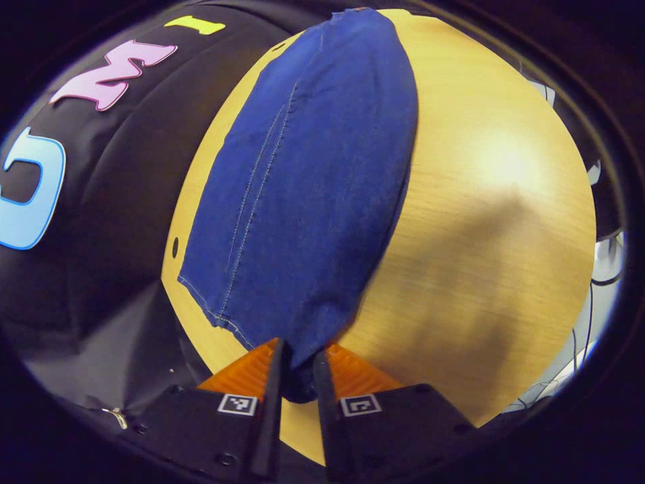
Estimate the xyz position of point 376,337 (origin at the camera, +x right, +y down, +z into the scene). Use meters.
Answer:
(0.035, 0.067, 0.120)

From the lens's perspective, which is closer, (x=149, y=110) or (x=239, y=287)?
(x=239, y=287)

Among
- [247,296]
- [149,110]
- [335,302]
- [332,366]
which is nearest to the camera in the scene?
[332,366]

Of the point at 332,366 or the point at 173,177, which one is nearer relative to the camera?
the point at 332,366

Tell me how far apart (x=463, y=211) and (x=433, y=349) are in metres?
0.090

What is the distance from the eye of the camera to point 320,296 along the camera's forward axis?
14.4 centimetres

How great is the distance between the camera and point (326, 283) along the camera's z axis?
0.144 m

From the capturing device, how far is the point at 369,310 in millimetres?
127

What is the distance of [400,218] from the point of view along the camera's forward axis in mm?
126

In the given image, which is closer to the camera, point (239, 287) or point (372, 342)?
point (372, 342)

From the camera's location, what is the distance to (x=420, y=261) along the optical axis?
0.114 metres

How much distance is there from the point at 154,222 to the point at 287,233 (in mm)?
577

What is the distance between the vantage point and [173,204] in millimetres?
542

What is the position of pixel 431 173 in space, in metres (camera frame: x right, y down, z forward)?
(0.069, -0.049, 0.117)

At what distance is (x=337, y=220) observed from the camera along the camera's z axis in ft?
0.485

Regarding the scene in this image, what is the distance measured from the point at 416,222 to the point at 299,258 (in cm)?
9.3

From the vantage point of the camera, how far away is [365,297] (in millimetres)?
131

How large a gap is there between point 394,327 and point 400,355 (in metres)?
0.021

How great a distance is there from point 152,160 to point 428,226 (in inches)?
27.38

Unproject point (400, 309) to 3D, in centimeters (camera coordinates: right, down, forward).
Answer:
(4.7, 4.5, 11.6)

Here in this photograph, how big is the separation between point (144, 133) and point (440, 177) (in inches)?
28.36

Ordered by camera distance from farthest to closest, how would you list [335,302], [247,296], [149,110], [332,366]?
[149,110]
[247,296]
[335,302]
[332,366]

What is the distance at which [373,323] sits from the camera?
0.123m
